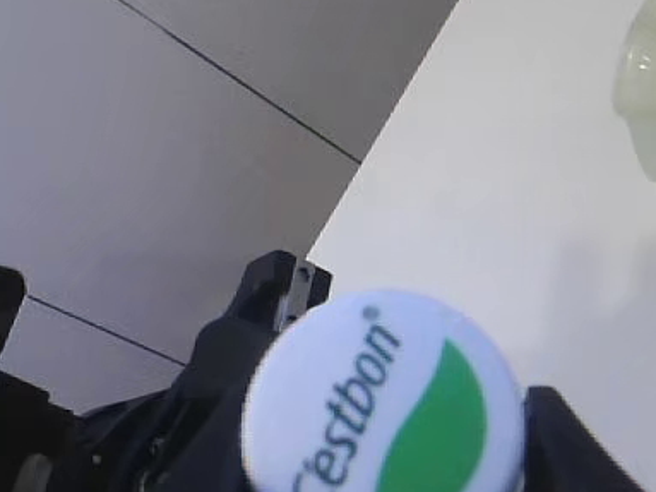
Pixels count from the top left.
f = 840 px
[INFO] depth to the spot at (x=643, y=448): 43.5 centimeters
[INFO] the spot at (x=422, y=364) distance to camera: 9.6 centimeters
[INFO] sensor-to-spot at (x=245, y=167) distance: 132.4 centimeters
